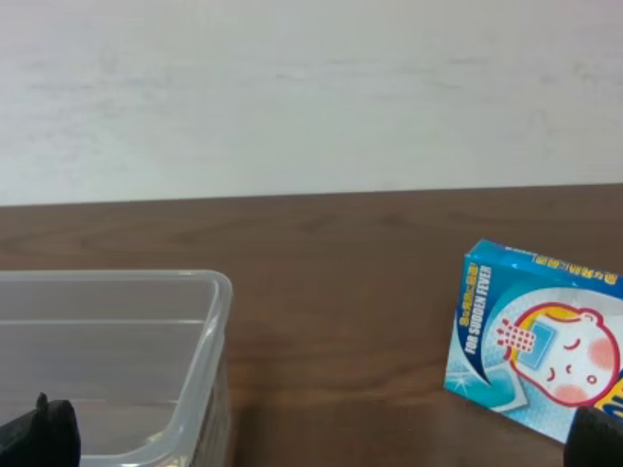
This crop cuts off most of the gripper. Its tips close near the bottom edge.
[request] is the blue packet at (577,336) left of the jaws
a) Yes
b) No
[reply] b
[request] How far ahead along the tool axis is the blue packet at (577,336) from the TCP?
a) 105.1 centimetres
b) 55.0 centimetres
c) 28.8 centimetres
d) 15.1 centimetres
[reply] d
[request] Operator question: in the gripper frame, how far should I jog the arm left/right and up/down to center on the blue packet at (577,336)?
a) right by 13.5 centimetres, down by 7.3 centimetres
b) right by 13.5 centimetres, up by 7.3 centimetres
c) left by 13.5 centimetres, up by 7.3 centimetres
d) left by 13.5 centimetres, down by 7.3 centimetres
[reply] a
